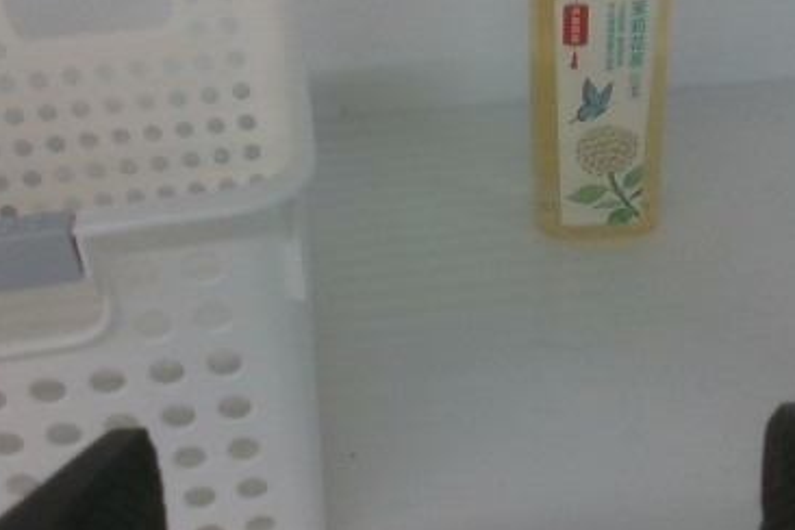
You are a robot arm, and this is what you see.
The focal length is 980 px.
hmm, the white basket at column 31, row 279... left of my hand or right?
left
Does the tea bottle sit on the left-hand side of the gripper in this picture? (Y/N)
N
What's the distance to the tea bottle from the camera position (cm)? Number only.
42.0
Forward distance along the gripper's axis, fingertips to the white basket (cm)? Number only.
9.8
